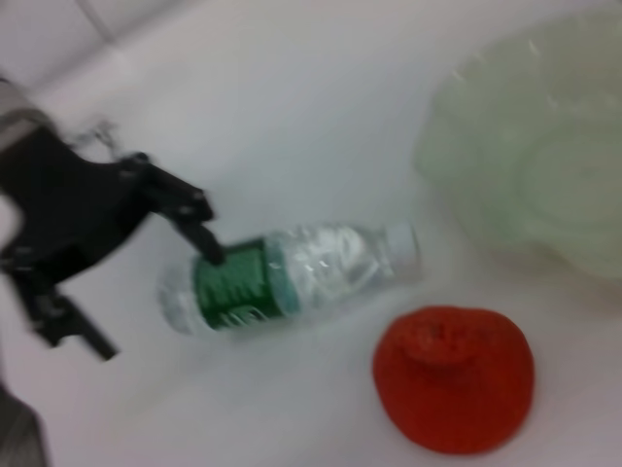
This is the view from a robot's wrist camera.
Input: If you stretched a string from the bottle at x=282, y=277 straight to the spot at x=423, y=57, how long would it be?
Output: 28.4 centimetres
Input: Find which of the spot at x=35, y=379 and the bottle at x=282, y=277 lies farther from the camera.
Output: the spot at x=35, y=379
Input: From where the camera stands, is the spot at x=593, y=442 or the spot at x=334, y=180 closer?
Output: the spot at x=593, y=442
